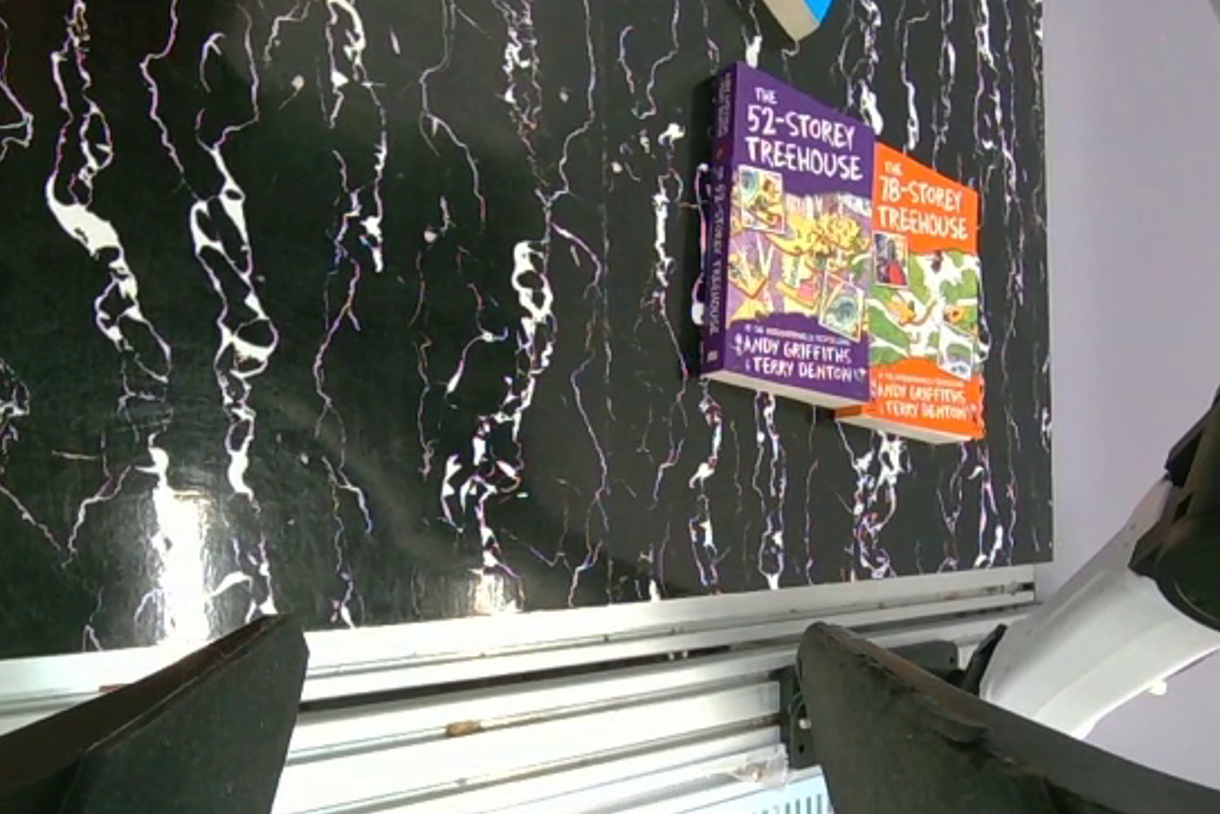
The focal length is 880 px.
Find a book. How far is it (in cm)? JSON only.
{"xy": [789, 232], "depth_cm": 56.6}
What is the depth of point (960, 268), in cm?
66.9
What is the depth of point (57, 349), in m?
0.352
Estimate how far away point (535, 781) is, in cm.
48.1
